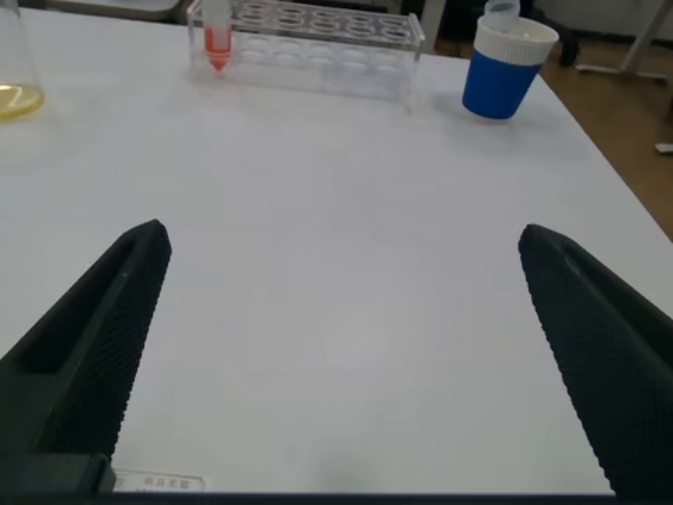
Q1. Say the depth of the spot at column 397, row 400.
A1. Estimated at 25.0 cm.

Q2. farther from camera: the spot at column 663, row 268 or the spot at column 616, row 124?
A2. I'd go with the spot at column 616, row 124.

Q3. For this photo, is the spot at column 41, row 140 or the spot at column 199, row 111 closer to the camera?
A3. The spot at column 41, row 140 is nearer.

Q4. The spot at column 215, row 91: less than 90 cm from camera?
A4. Yes.

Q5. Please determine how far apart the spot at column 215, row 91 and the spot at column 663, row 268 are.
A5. Around 44.8 cm.

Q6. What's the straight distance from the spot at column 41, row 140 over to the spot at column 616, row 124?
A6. Straight line: 262.7 cm.

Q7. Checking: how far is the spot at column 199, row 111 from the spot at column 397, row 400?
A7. It's about 34.8 cm.

